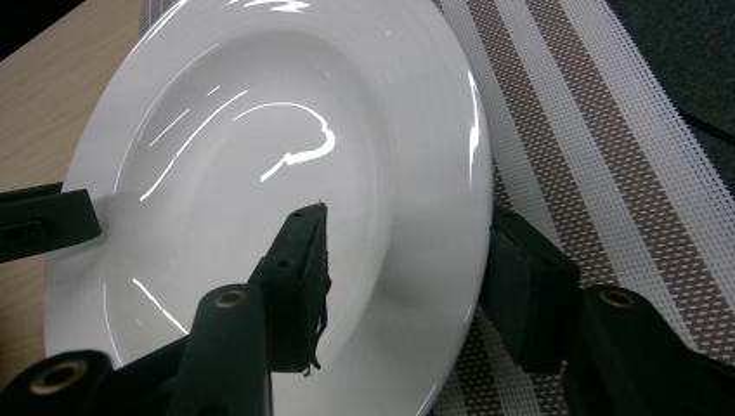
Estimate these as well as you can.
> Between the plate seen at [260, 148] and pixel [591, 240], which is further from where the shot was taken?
The plate seen at [260, 148] is the more distant one.
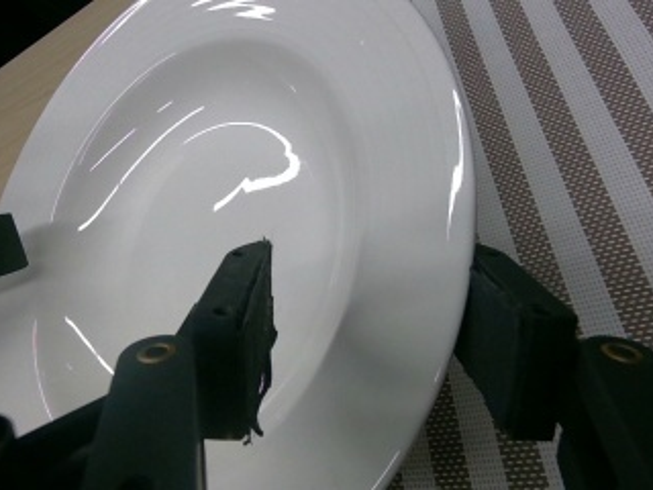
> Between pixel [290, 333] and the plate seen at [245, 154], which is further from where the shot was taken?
The plate seen at [245, 154] is the more distant one.
